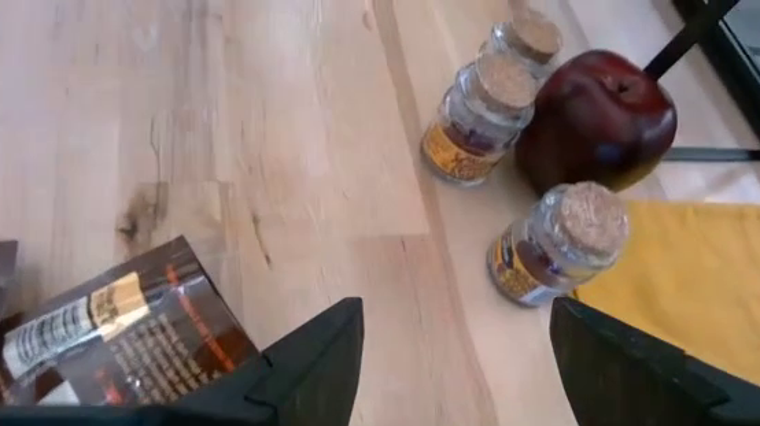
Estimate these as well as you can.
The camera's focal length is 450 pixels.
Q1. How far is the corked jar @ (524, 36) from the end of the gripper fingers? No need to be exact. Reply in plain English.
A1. It measures 163 millimetres.

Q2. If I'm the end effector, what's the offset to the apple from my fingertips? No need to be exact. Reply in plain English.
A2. 69 millimetres right, 31 millimetres up and 105 millimetres forward, gripper frame.

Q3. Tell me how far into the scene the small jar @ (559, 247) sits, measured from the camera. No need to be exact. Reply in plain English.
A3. Roughly 176 millimetres.

